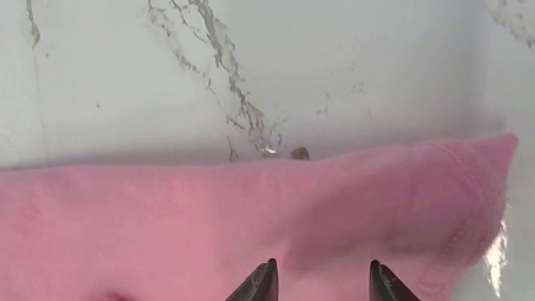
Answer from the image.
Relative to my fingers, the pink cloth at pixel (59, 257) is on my left.
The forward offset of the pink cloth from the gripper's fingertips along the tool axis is 2.9 centimeters.
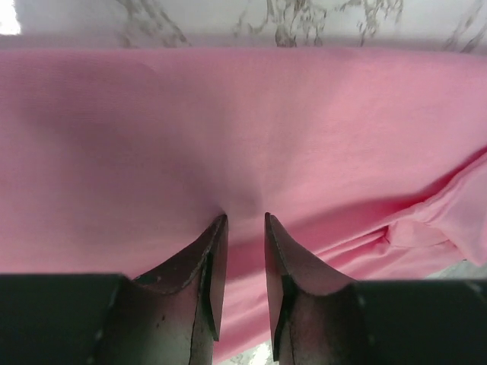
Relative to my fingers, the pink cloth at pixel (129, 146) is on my left.
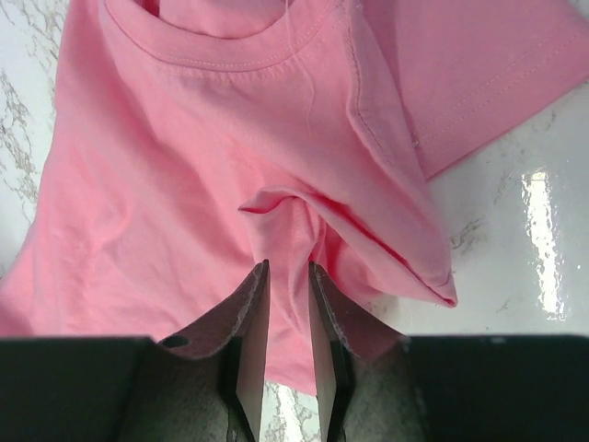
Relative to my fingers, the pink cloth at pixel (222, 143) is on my left.
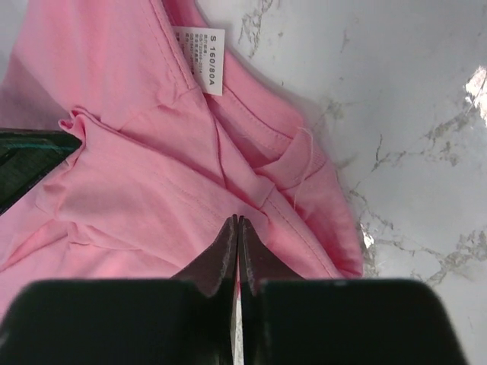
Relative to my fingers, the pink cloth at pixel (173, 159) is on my left.
